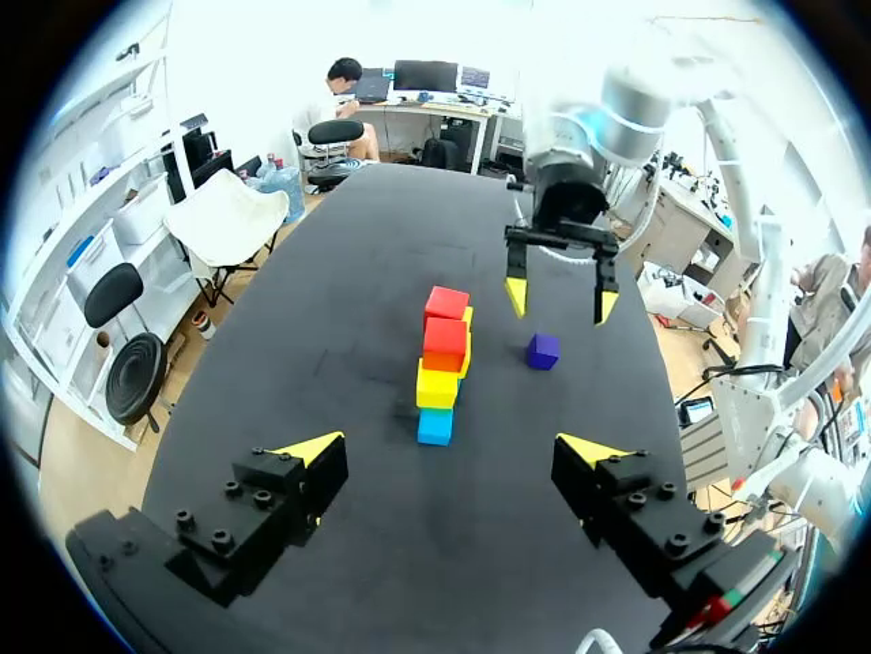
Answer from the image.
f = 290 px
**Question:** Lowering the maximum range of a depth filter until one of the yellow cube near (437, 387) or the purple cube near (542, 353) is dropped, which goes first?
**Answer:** The purple cube

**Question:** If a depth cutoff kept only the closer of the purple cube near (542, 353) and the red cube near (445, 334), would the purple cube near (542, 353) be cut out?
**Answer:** Yes

